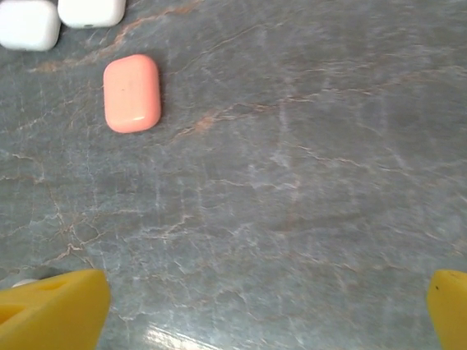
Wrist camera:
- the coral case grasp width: 0.04 meters.
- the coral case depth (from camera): 0.24 meters.
